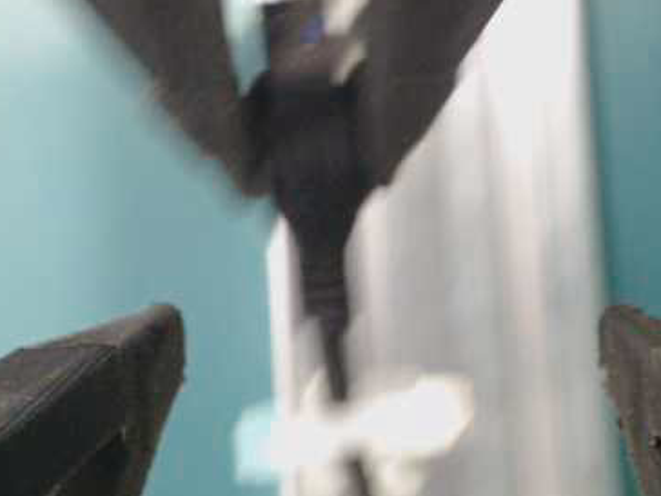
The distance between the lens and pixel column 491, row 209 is 234 mm.
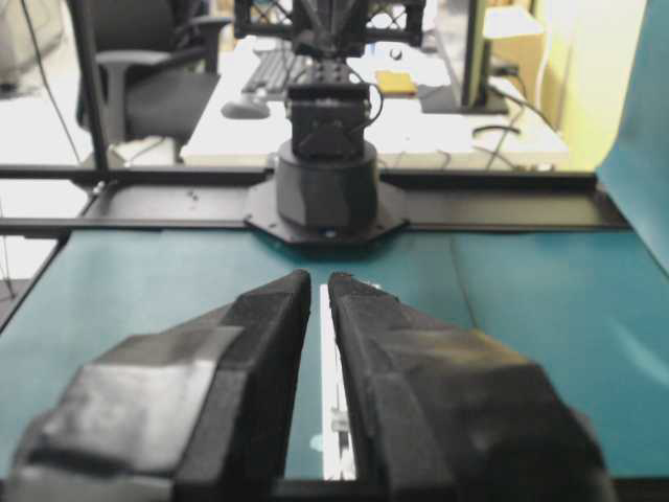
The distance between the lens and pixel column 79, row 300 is 687 mm.
